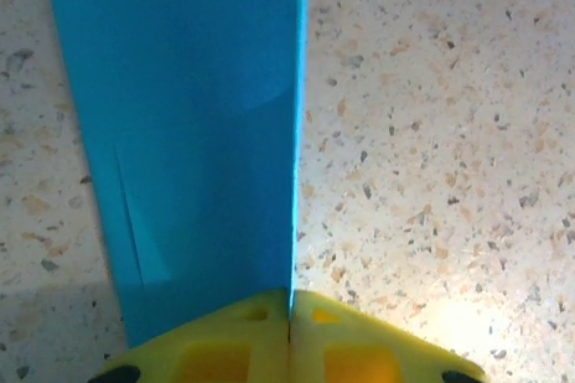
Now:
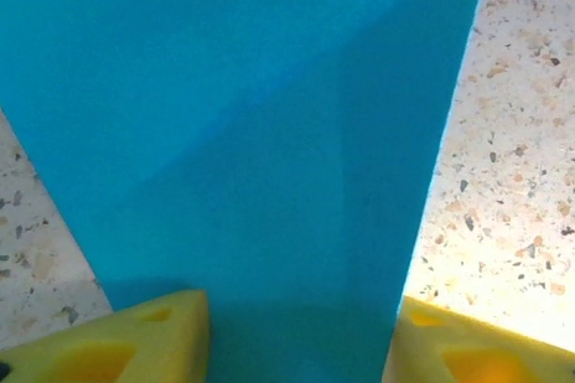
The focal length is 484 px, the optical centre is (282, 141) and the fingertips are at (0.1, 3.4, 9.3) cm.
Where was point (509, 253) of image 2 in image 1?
[402, 220]
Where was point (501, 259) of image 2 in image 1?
[394, 226]
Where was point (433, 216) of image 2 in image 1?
[334, 184]
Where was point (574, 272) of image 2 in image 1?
[456, 237]
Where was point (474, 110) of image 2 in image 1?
[376, 86]
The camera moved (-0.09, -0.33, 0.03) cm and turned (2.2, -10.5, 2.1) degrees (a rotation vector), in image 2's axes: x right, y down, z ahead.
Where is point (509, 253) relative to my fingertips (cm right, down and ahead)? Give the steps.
Match in image 1: (402, 220)
Lens distortion: small, but the parallax is too slight for a reliable depth
Depth by eye ≈ 10.4 cm
Right of the camera = (x - centre x) × depth / focal length = (509 - 282) × 10.4 / 484 = 4.9 cm
Down from the camera = (y - centre y) × depth / focal length = (253 - 141) × 10.4 / 484 = 2.4 cm
From the fingertips = (right, down, depth) - fingertips = (4.9, 2.4, 10.4) - (0.1, 3.4, 9.3) = (4.8, -1.0, 1.1) cm
Would the fingertips close on that exact spot? no
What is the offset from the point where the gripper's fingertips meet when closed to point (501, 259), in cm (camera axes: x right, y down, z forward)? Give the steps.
Match in image 1: (394, 226)
Lens distortion: small, but the parallax is too slight for a reliable depth
Depth by eye ≈ 10.3 cm
Right of the camera = (x - centre x) × depth / focal length = (501 - 282) × 10.3 / 484 = 4.7 cm
Down from the camera = (y - centre y) × depth / focal length = (259 - 141) × 10.3 / 484 = 2.5 cm
From the fingertips = (right, down, depth) - fingertips = (4.7, 2.5, 10.3) - (0.1, 3.4, 9.3) = (4.6, -0.9, 1.0) cm
Would the fingertips close on that exact spot? maybe
